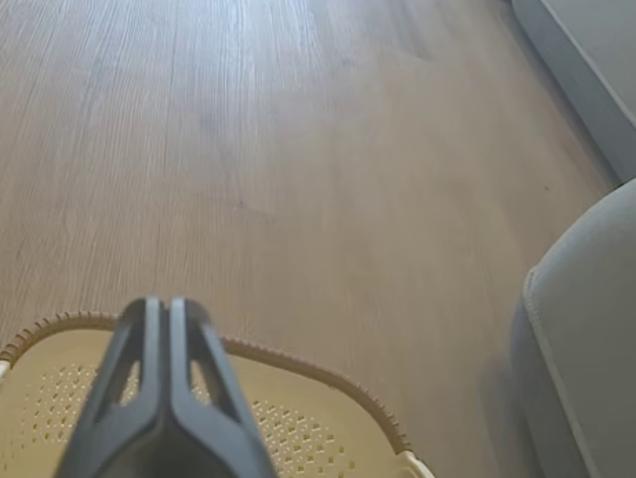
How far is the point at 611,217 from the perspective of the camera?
0.692 m

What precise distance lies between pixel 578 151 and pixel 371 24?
462 mm

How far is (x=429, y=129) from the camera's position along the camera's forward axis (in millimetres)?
1193

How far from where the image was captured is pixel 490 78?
146.3cm

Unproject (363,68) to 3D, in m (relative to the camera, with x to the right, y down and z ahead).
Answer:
(0.076, -0.305, 1.248)

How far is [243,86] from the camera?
103.1 cm

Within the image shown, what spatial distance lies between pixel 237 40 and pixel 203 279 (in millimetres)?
546

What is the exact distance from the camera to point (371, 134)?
109.9cm

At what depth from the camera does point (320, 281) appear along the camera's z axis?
0.810 metres

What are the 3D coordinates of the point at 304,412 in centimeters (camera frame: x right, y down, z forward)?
(-1.2, 13.3, 52.6)

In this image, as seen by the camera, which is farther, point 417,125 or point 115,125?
point 417,125

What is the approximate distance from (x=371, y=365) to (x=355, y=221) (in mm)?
230

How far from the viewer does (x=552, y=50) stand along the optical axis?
5.059 feet

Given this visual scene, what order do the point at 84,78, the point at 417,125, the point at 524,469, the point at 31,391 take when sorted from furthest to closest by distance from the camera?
the point at 417,125 → the point at 84,78 → the point at 524,469 → the point at 31,391

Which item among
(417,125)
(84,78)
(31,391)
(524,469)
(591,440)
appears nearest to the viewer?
(31,391)

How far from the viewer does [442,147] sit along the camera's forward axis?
1.165m

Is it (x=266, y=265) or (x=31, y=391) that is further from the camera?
(x=266, y=265)

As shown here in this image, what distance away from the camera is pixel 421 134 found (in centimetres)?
116.6

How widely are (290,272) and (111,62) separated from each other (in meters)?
0.410

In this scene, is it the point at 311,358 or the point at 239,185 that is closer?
the point at 311,358

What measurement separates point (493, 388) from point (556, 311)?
0.147 m

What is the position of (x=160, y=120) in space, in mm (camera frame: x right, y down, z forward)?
(-211, -159, 885)

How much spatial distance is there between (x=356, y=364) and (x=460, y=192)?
43.3 centimetres
